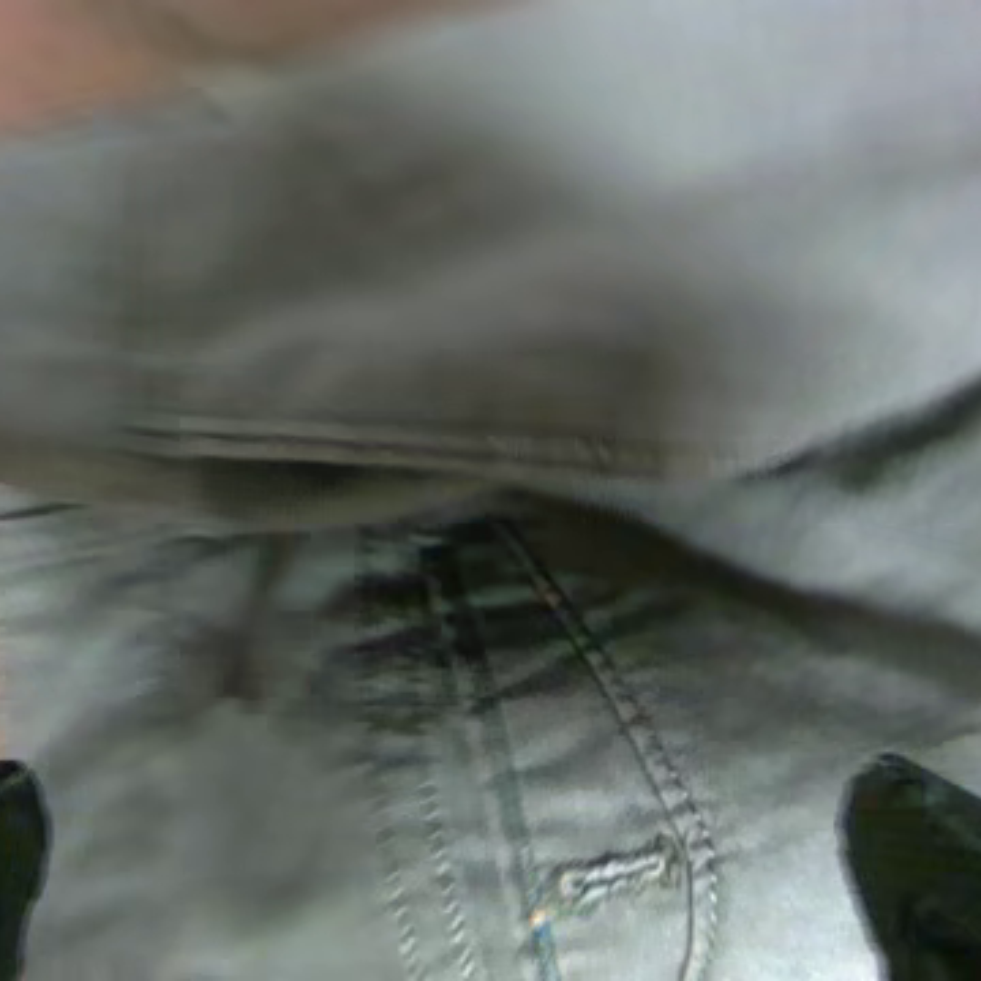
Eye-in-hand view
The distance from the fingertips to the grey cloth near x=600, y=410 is 12.9 centimeters.
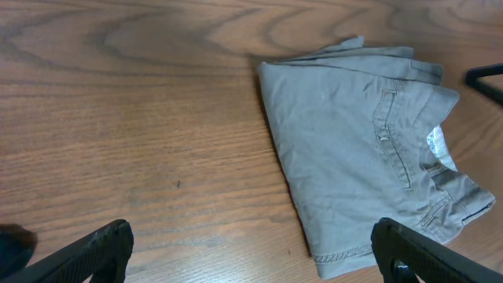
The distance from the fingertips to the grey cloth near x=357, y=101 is 31.7 centimeters.
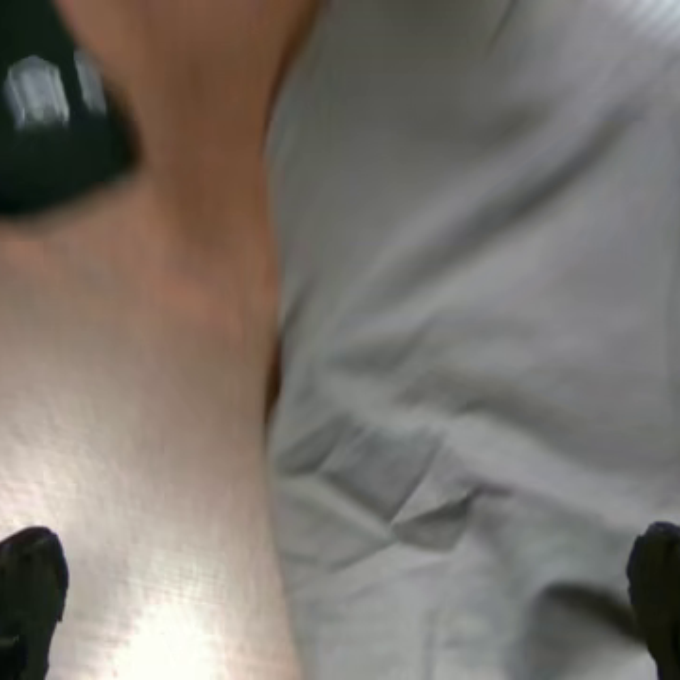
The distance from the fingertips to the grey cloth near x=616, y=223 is 25.0 centimeters.
